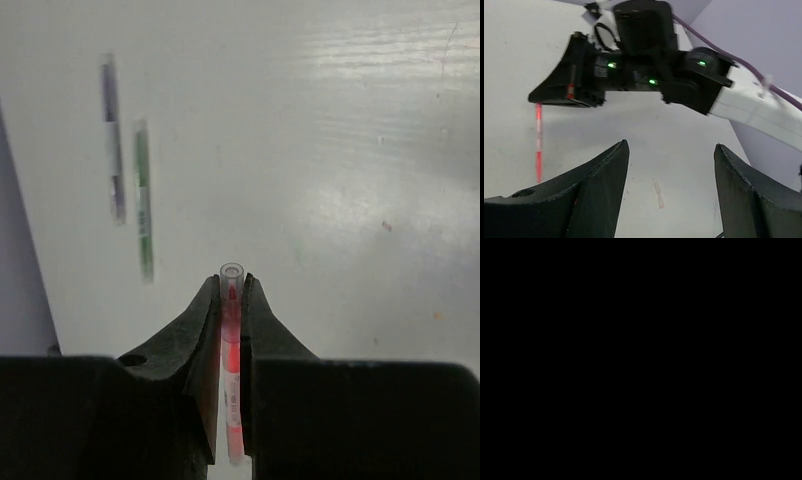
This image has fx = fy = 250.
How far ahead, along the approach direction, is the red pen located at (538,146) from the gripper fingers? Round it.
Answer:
~17 cm
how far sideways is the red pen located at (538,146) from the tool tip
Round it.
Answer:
26 cm to the left
